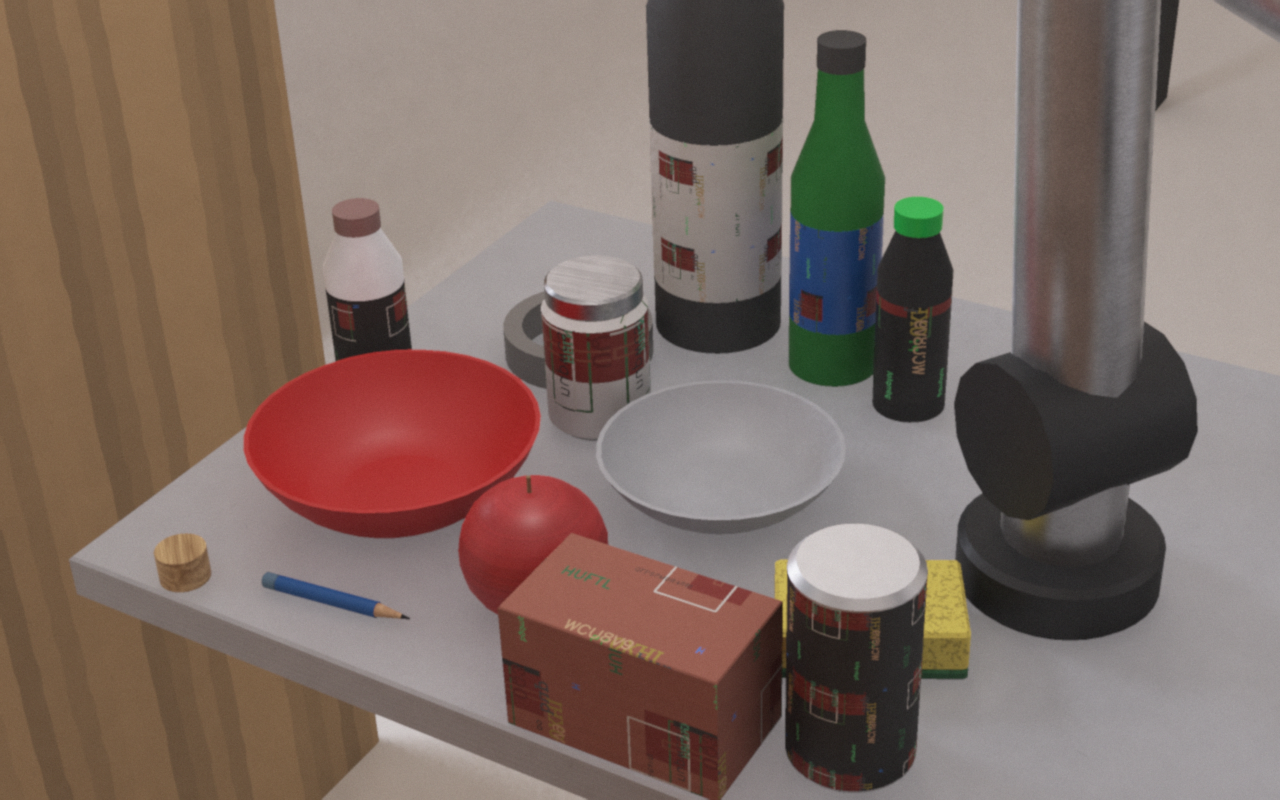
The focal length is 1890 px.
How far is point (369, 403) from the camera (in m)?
1.20
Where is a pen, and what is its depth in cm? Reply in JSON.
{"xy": [328, 596], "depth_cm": 106.3}
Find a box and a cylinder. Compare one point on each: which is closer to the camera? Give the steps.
Box: at (643, 664), depth: about 90.5 cm
Cylinder: at (182, 562), depth: about 107.3 cm
Comparison: 90.5 < 107.3
Closer: box
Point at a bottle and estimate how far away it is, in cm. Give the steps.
Location: (836, 225)
Opposite edges: (834, 386), (839, 30)
Span in pixels = sqrt((839 - 834)^2 + (386 - 30)^2) = 356 px
Physical span: about 23.6 cm
Depth = focal length * physical span / span in pixels = 1890 * 23.6 / 356 = 125.3 cm
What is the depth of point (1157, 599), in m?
1.04
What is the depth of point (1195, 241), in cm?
287.9
